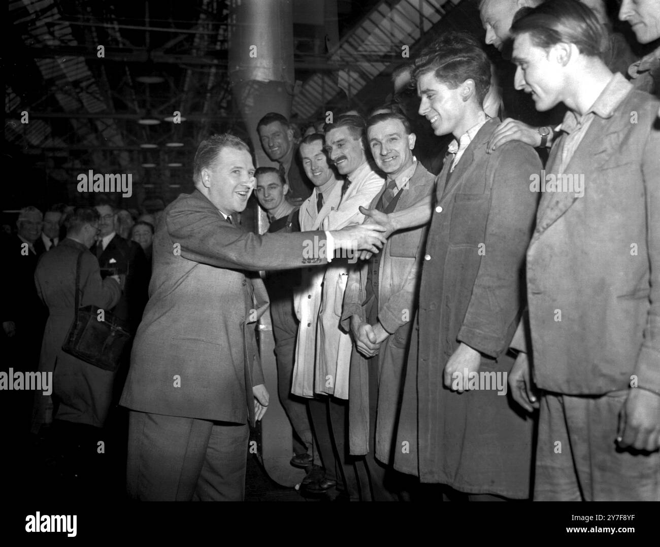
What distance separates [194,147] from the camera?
22250mm

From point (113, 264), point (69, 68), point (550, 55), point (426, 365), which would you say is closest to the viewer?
point (550, 55)

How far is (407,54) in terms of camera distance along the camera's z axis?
4723mm

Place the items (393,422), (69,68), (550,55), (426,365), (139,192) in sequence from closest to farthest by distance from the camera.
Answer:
(550,55), (426,365), (393,422), (69,68), (139,192)

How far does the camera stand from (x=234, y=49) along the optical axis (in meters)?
4.25

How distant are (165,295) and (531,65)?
5.26 feet

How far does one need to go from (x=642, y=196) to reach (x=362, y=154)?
188cm

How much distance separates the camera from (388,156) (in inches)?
116

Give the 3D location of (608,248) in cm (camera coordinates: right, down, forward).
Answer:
(72, -6, 174)

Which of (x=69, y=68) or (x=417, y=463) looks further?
(x=69, y=68)

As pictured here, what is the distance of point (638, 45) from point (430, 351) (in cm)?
128

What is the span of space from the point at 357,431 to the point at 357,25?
3319 mm

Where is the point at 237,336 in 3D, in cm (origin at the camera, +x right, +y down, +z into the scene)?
(-38, 26, 273)

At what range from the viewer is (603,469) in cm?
175

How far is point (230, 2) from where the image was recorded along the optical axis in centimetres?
523

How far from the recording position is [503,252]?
2.08 metres

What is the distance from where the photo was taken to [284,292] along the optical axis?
412 cm

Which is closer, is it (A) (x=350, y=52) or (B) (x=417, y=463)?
(B) (x=417, y=463)

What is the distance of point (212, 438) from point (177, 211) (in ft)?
3.10

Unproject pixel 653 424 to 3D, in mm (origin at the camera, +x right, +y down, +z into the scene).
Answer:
(781, 366, 1622)

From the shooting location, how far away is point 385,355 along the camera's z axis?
2.81 m

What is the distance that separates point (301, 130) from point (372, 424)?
7.64ft
